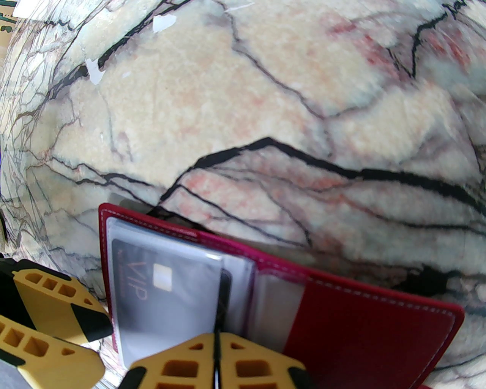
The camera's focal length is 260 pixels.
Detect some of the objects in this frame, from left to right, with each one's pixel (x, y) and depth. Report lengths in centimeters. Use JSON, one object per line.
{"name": "gray VIP card", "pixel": [163, 299], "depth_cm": 9.7}
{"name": "red card holder wallet", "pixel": [347, 334], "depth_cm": 6.4}

